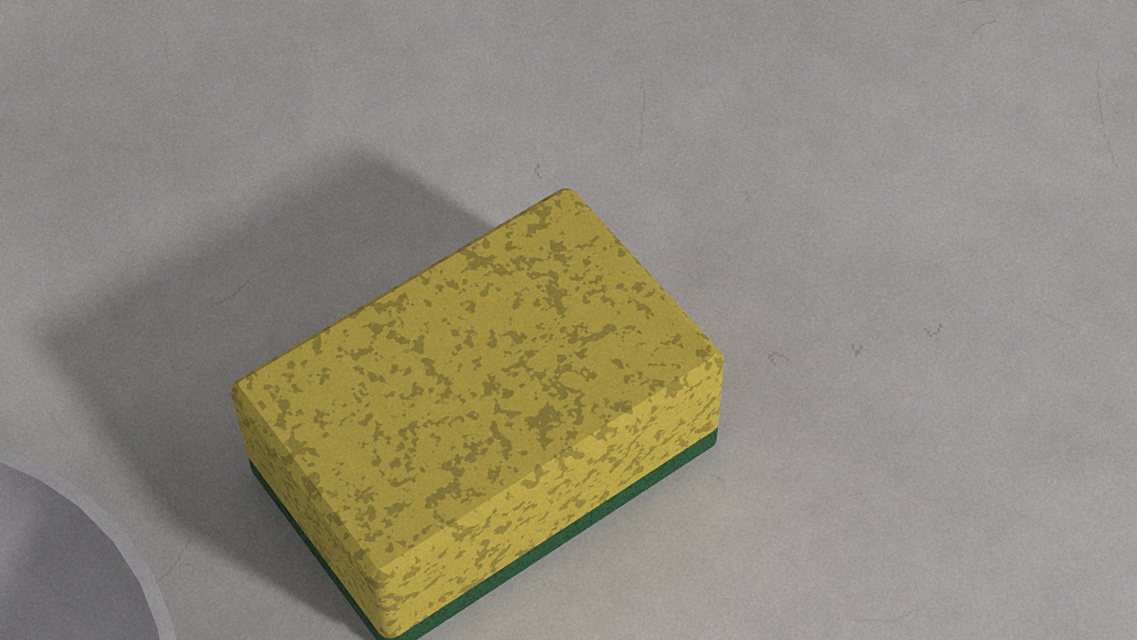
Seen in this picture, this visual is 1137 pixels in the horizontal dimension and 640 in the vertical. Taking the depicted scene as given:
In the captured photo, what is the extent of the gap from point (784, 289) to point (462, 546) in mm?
111

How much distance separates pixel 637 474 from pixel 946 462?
0.069m

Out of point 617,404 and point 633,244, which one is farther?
point 633,244

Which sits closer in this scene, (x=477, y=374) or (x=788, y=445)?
(x=477, y=374)

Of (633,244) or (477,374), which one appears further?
(633,244)

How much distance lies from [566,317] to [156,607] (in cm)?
10.3

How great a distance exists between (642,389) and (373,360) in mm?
56

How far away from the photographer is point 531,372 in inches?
17.68

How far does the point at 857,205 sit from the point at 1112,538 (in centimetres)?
10.0

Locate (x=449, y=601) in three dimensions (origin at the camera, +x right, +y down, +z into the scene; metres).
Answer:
(-0.025, 0.058, 0.450)

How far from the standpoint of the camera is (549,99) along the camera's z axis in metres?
0.534

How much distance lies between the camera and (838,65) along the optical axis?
1.768 feet

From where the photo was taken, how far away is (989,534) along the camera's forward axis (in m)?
0.467

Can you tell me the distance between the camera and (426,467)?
17.20 inches

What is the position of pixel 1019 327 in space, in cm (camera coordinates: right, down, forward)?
(10.2, 0.2, 49.6)

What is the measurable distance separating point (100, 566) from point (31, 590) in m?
0.021

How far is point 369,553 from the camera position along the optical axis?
1.399ft

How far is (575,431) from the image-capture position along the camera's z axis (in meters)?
0.441

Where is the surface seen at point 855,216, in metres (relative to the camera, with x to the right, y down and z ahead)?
(0.068, -0.024, 0.514)

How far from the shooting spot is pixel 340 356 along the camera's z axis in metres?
0.451

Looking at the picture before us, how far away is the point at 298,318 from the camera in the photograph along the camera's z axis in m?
0.499
